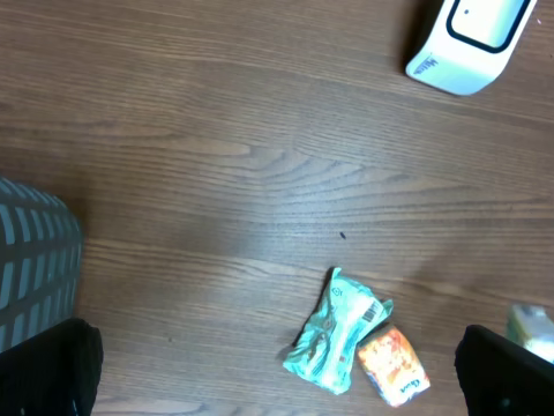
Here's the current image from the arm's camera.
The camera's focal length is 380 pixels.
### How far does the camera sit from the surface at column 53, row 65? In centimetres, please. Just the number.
38.5

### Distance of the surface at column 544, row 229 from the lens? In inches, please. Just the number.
18.1

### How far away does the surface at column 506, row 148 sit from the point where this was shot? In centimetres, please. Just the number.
45.4

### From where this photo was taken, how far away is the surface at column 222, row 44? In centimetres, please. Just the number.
40.9

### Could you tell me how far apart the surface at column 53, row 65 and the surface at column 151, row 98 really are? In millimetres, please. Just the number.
104

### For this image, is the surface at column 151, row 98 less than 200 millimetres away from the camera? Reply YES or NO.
NO

